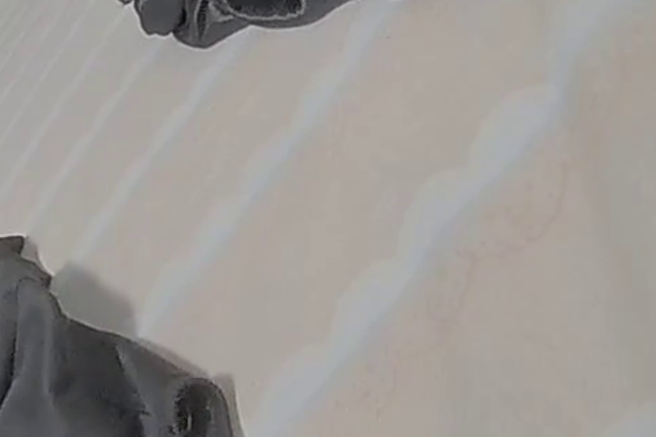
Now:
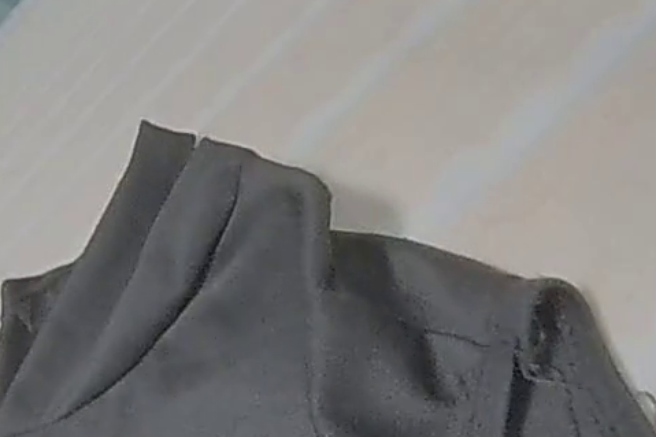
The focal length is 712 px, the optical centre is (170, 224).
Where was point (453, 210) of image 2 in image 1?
[165, 311]
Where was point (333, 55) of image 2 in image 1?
[110, 163]
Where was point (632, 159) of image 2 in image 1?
[268, 267]
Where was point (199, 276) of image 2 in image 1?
[10, 374]
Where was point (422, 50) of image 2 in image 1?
[161, 161]
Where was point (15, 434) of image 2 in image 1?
out of view
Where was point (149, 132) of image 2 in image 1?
out of view
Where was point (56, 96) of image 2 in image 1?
out of view
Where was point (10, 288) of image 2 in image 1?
out of view
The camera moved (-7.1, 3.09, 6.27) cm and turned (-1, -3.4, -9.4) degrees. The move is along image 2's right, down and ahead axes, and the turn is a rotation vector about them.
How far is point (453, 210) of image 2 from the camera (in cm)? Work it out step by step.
In image 1: (165, 311)
Lens distortion: too large to triangulate
Depth ≈ 19.2 cm
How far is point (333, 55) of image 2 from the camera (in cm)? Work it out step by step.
In image 1: (110, 163)
Lens distortion: small
Corrected for the turn = (110, 163) rotated by (1, 3.4, 9.4) degrees = (164, 145)
Disparity in x = 164 - 333 = -169 px
Pixels from centre = 164 - 170 = -6 px
Depth = (focal length · move right - pixels from centre · move ahead) / disparity = (712 · (-7.1) - (-6) · 6.27) / (-169) = (-5055.2 - (-37.62)) / (-169) = -5017.58 / (-169) = 29.7 cm
